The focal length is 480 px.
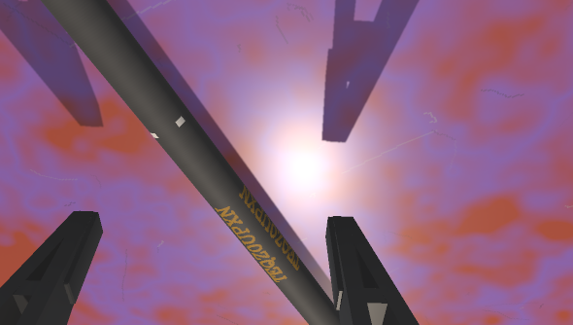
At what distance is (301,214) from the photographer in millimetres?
120

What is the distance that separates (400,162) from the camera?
4.31 inches

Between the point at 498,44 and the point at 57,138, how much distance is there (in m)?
0.094

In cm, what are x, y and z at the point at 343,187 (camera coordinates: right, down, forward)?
(1.3, 0.6, 11.4)

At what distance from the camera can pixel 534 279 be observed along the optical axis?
0.441ft

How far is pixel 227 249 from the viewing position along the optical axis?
0.423ft

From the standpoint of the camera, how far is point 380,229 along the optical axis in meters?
0.123

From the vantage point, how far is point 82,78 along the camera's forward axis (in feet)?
0.316

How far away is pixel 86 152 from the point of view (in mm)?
109

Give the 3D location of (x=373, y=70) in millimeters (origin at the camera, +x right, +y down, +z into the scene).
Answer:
(17, -18, 95)

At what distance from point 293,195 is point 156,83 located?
4.4 cm

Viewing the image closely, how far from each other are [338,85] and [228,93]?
0.023 meters

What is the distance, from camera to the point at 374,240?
0.126 metres

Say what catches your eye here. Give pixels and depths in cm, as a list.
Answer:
- pen [151, 100]: 9.0 cm

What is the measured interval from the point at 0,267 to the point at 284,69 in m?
0.103
